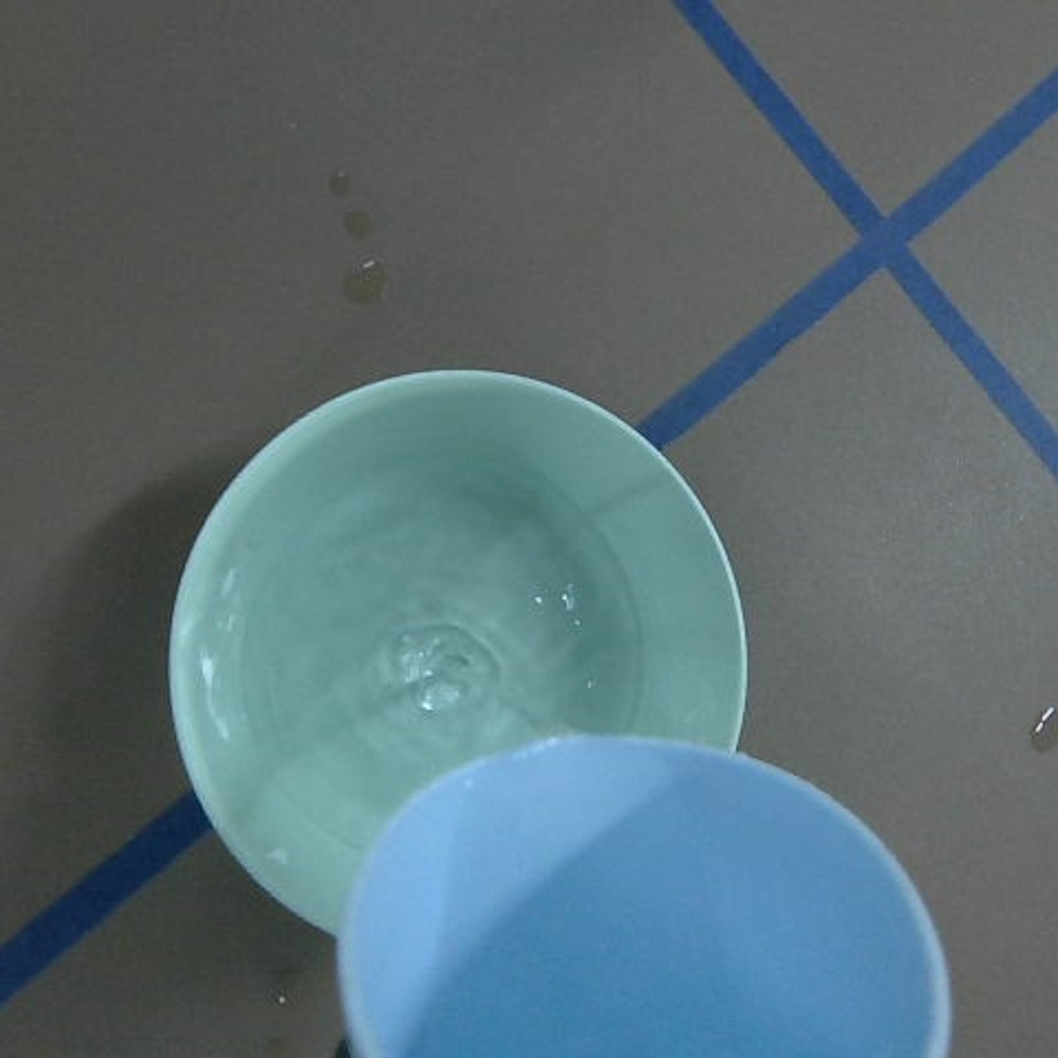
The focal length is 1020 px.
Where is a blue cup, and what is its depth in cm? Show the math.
Pixel: (596, 898)
Endpoints: (351, 897), (918, 897)
Size in the image = 918 - 351 = 567 px
Actual size: about 8.0 cm
Distance = focal length * actual size / size in the image = 1020 * 8.0 / 567 = 14.4 cm
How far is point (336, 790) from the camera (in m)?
0.24
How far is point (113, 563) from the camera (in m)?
0.24
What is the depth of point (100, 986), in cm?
22.7
